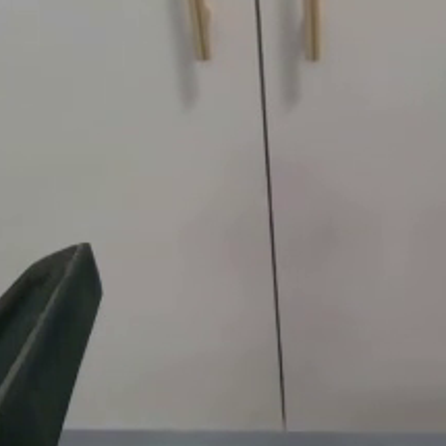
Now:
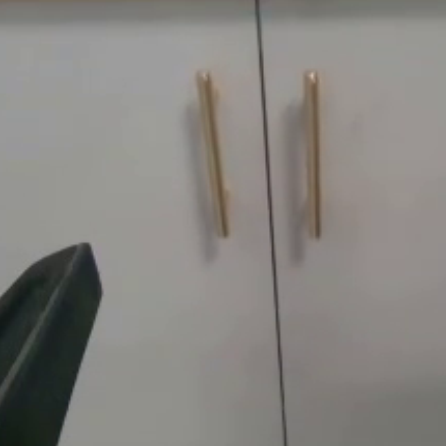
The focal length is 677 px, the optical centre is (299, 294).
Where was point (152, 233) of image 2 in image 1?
[121, 66]
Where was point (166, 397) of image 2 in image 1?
[144, 286]
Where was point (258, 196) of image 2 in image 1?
[244, 12]
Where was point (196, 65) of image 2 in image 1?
out of view
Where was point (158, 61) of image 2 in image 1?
out of view
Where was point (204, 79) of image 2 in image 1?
out of view
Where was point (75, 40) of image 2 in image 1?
out of view
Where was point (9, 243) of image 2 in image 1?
out of view
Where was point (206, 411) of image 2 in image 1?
[189, 305]
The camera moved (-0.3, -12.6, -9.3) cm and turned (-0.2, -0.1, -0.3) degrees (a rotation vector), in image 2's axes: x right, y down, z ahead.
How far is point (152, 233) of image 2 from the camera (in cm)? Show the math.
Match in image 1: (121, 66)
Lens distortion: small
Corrected for the turn = (121, 66) rotated by (0.2, 0.1, 0.3) degrees = (123, 63)
Disparity in y = 63 - 233 = -170 px
Pixels from centre = 63 - 294 = -231 px
Depth = (focal length * move down - pixels from centre * move ahead) / disparity = (677 * (-12.6) - (-231) * (-9.3)) / (-170) = (-8530.2 - 2148.3) / (-170) = -10678.5 / (-170) = 62.8 cm
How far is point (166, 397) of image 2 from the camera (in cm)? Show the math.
Match in image 1: (144, 286)
Lens distortion: small
Corrected for the turn = (144, 286) rotated by (0.2, 0.1, 0.3) degrees = (145, 283)
Disparity in y = 283 - 397 = -114 px
Pixels from centre = 283 - 294 = -11 px
Depth = (focal length * move down - pixels from centre * move ahead) / disparity = (677 * (-12.6) - (-11) * (-9.3)) / (-114) = (-8530.2 - 102.3) / (-114) = -8632.5 / (-114) = 75.7 cm
